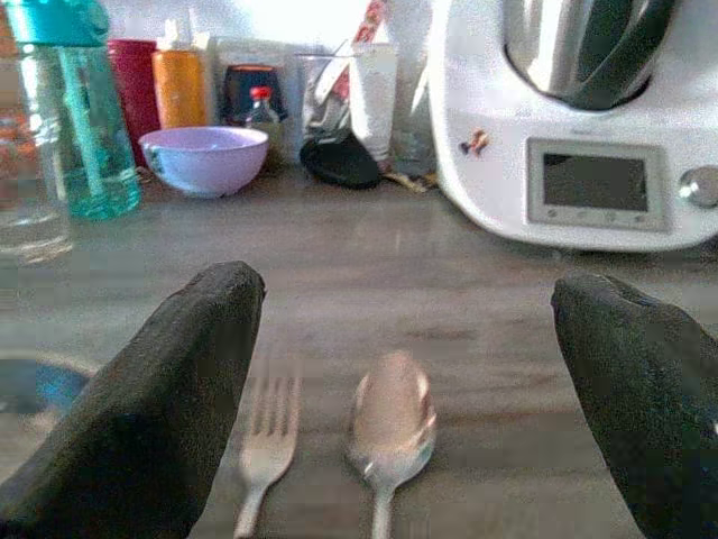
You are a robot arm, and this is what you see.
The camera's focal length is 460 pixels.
Pixel (x=626, y=118) is it farther from camera than pixel (x=247, y=471)?

Yes.

Pixel (x=502, y=393) is it farther from camera than pixel (x=473, y=21)?

No.

Estimate how far from the lens pixel (x=97, y=182) is.

43 cm.

Looking at this photo, what's the depth of pixel (x=673, y=188)?

40 cm.

